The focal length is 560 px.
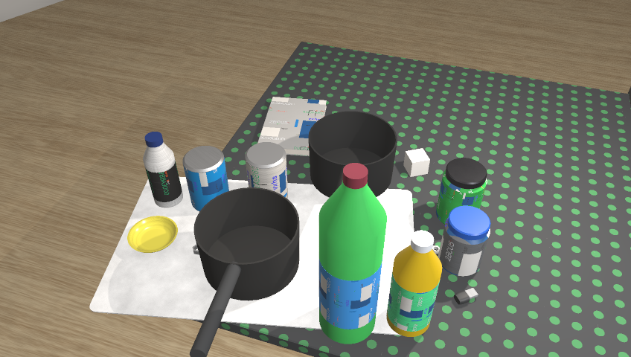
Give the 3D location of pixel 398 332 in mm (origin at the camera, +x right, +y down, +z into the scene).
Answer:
(127, 235, 855)

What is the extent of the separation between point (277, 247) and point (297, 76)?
1.879 feet

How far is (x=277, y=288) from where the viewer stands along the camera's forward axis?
911 mm

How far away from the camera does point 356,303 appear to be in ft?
2.547

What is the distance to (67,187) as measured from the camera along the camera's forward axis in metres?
2.123

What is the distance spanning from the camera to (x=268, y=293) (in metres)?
0.905

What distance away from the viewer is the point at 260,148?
40.19 inches

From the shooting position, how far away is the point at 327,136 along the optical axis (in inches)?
45.31

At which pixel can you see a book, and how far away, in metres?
(292, 123), 1.238 metres

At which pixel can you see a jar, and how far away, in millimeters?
[464,240], 883 millimeters

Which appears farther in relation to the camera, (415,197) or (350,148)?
(350,148)

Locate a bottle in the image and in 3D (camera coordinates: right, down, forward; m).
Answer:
(161,171), at (-0.276, -0.013, 1.004)

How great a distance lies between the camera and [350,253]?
2.314ft

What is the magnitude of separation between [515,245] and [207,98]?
1850mm

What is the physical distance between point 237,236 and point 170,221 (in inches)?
5.04

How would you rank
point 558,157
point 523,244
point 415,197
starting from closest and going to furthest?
point 523,244
point 415,197
point 558,157

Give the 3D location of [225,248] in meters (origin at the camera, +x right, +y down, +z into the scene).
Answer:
(-0.158, 0.122, 0.983)

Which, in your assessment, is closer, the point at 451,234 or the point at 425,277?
the point at 425,277

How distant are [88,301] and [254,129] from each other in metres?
0.896

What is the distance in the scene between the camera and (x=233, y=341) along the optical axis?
1.632 metres
